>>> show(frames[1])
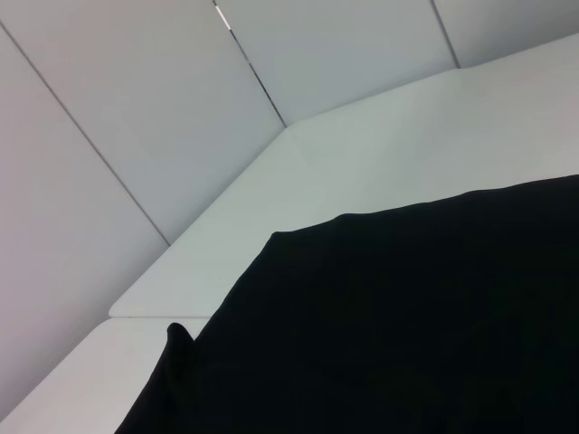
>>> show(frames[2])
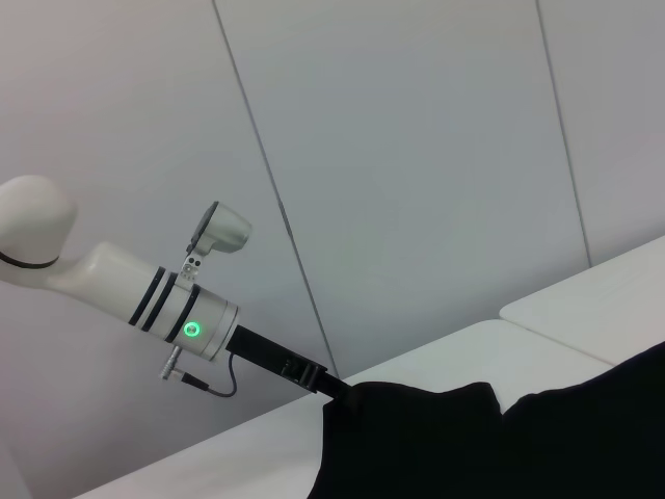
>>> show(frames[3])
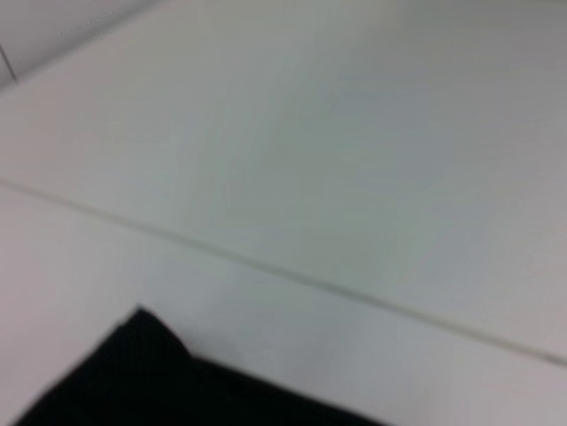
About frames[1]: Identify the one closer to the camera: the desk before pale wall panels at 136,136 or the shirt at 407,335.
shirt
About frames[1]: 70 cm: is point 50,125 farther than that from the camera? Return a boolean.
True
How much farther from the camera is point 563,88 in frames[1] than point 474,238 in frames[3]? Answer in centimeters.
29.0
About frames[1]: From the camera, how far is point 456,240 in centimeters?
52.0
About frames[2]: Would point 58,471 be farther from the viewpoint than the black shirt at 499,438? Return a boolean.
True
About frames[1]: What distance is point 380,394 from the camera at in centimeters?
41.1
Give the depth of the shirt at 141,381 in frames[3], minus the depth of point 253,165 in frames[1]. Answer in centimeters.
-77.7
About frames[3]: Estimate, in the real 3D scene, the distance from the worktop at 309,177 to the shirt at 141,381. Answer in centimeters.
22.2
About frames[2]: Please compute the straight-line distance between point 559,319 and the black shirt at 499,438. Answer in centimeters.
24.2
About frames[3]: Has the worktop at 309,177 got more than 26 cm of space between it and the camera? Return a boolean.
True
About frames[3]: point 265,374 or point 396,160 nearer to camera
point 265,374
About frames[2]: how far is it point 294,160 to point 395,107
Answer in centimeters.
14.3
